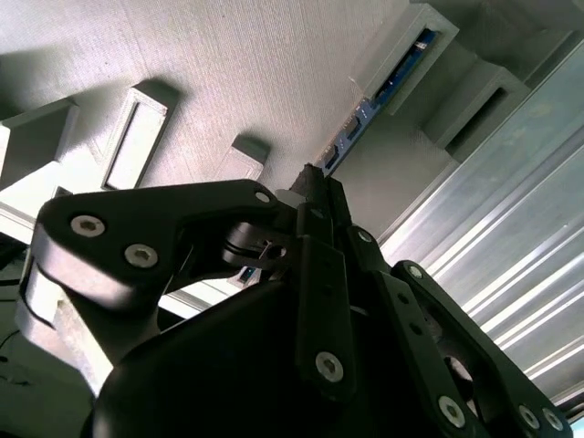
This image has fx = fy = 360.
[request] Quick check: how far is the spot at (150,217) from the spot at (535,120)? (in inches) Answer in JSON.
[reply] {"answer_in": 6.7}
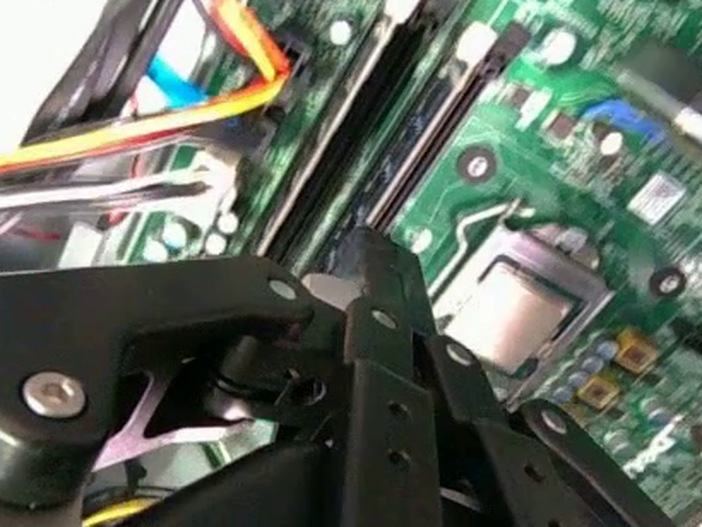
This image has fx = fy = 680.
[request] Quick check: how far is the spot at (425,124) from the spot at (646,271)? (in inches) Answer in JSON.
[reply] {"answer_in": 3.4}
